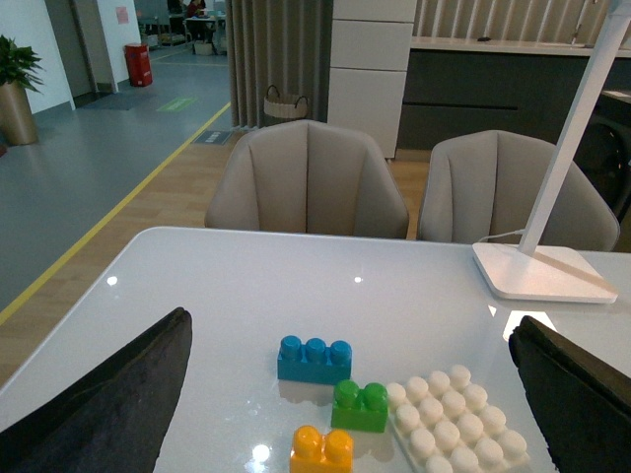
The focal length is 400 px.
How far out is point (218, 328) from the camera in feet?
1.982

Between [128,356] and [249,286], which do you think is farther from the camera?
[249,286]

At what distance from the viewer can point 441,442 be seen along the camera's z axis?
425 millimetres

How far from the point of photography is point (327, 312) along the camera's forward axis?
64.7 cm

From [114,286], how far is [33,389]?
222mm

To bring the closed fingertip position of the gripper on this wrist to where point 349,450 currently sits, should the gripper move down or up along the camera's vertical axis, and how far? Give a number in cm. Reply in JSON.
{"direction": "down", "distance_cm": 18.4}

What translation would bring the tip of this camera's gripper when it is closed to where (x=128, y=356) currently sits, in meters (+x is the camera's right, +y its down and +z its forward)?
(-0.046, 0.002, -0.024)

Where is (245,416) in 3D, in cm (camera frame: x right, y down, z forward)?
(-8.3, 21.1, 47.3)

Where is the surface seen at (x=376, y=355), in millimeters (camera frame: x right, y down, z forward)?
(88, 163, 563)

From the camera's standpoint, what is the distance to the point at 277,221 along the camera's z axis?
0.982 m

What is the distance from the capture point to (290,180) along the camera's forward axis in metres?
0.955

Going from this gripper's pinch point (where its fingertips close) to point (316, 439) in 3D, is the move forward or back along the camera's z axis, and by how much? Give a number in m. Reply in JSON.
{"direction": "forward", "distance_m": 0.286}

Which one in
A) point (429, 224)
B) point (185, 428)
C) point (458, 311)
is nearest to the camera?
point (185, 428)

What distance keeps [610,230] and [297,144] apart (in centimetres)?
74.4

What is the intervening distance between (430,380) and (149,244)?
603mm

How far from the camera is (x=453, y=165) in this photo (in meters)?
0.921

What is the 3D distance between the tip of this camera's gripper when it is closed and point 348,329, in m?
0.525

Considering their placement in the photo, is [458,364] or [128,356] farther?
[458,364]

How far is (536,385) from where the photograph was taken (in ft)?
0.293

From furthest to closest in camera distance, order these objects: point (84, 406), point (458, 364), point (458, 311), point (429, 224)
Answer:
point (429, 224) → point (458, 311) → point (458, 364) → point (84, 406)

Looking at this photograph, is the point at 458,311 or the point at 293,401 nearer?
the point at 293,401

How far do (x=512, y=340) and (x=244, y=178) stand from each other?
87.7 centimetres

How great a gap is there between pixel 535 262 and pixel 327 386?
506mm

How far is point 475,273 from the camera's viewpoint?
2.491 feet

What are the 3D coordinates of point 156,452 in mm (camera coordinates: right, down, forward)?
(-35, 46, 85)

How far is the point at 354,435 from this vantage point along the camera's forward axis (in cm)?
45.6

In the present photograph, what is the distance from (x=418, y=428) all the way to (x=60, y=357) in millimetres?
485
